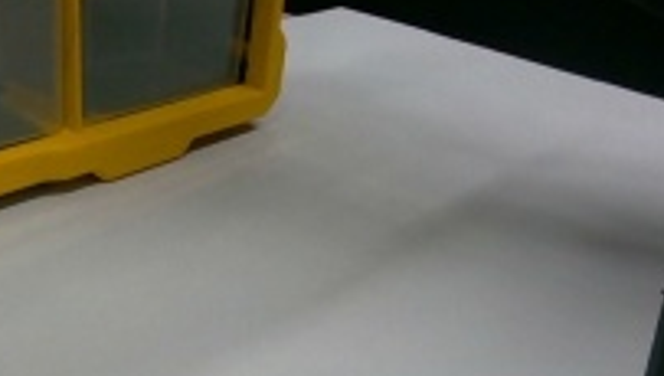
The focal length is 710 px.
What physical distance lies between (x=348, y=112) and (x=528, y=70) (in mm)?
213

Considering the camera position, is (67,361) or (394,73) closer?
(67,361)

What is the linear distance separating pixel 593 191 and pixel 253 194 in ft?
0.631

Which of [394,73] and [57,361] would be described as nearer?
[57,361]

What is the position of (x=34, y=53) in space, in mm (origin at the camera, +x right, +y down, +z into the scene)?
(-124, -56, 290)

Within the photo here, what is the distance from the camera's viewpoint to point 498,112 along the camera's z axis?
50.8cm

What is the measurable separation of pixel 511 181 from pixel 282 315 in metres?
0.194

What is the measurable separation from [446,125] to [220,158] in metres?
0.162

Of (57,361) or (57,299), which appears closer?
(57,361)

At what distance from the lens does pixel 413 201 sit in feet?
1.208

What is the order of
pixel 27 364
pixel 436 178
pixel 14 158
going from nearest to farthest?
pixel 27 364 < pixel 14 158 < pixel 436 178

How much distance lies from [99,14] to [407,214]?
0.170 meters

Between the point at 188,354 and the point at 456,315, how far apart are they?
0.109 m

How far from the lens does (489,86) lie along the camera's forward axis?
560 millimetres

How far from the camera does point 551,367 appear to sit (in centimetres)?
26.4

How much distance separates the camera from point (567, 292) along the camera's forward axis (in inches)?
12.32

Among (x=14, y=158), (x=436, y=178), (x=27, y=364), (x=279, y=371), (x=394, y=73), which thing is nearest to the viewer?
(x=27, y=364)

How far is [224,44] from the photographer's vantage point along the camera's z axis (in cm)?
38.6

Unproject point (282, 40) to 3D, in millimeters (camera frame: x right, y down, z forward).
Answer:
(-29, -81, 407)

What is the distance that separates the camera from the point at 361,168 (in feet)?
1.292

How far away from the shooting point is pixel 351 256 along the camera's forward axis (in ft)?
1.011

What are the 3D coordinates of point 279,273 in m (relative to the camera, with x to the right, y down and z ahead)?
(-0.022, 0.035, 0.288)

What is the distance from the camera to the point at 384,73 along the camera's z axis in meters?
0.554
